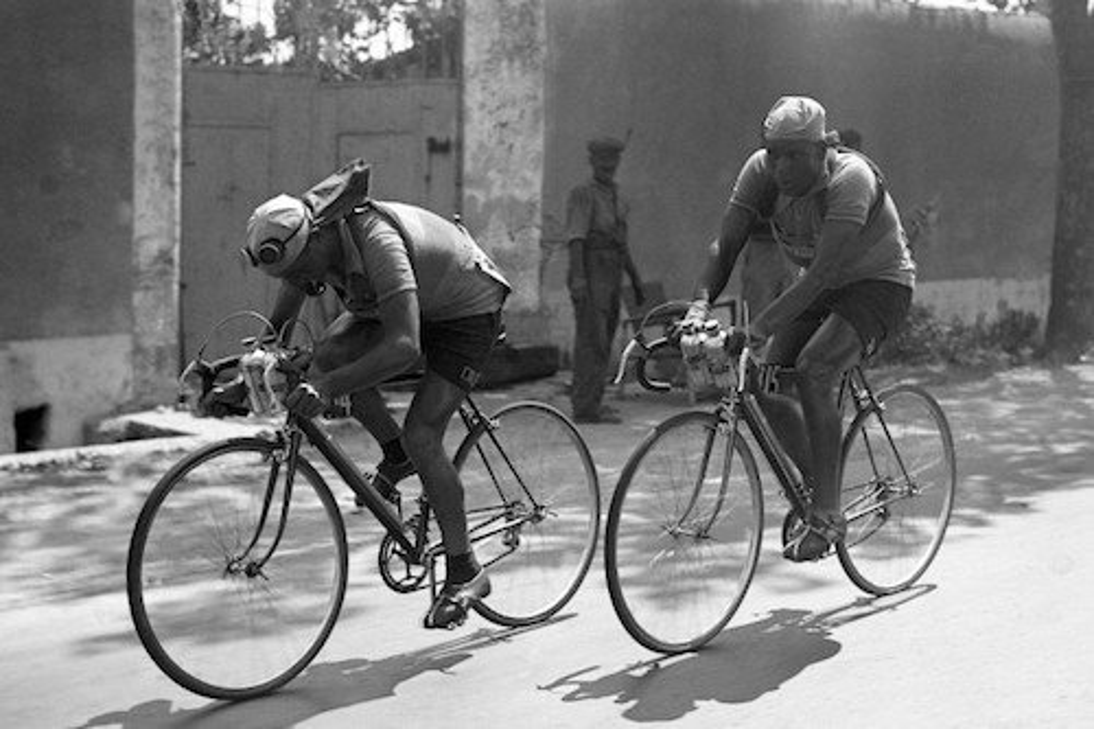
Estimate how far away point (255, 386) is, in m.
5.18
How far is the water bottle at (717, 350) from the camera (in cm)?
575.0
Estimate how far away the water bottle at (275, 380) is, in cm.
523.8
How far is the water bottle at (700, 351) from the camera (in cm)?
574.4
